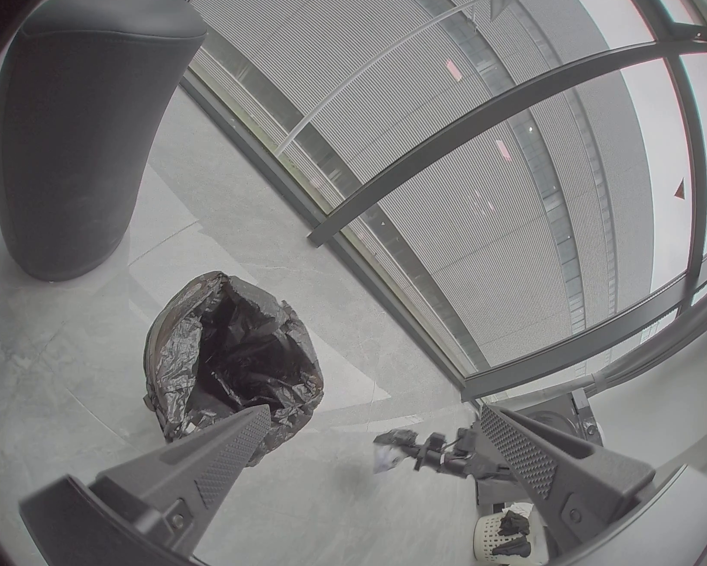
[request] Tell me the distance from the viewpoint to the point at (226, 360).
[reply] 35.0 centimetres
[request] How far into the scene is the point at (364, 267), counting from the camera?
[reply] 107.5 centimetres
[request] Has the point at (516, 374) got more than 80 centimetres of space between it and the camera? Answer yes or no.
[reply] yes
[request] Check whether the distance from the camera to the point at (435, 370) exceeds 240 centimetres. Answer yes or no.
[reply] no
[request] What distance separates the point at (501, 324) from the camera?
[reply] 114.2 centimetres
